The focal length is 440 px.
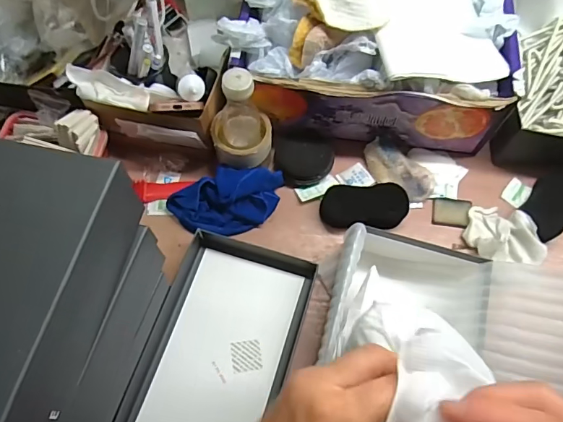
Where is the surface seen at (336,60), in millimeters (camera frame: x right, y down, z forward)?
(79, -215, 632)

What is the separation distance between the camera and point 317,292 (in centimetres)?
63.2

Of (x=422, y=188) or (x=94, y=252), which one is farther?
(x=422, y=188)

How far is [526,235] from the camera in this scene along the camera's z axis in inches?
24.91

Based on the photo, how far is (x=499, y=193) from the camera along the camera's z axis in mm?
700

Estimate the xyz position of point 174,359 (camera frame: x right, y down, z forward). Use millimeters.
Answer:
(-144, 201, 599)

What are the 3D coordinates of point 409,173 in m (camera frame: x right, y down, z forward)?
(0.199, -0.059, 0.688)

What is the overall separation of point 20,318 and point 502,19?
0.692m

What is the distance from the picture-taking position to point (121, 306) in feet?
1.519

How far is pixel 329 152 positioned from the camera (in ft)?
2.286

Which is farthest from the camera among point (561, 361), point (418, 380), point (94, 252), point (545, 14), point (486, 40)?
point (545, 14)

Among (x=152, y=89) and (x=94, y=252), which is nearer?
(x=94, y=252)

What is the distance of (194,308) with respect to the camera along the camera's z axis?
624 mm

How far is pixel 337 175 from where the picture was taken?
708mm

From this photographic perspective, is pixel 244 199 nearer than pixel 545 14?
Yes

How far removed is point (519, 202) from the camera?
2.258ft

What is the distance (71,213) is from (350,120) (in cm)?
42.2

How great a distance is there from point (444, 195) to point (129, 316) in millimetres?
488

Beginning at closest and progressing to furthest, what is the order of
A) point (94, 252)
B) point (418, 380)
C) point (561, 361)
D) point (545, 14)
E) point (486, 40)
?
1. point (418, 380)
2. point (94, 252)
3. point (561, 361)
4. point (486, 40)
5. point (545, 14)

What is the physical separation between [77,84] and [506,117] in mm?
619

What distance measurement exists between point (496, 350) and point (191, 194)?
0.448m

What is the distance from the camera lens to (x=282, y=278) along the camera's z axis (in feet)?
2.118

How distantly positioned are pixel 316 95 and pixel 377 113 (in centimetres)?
9.2
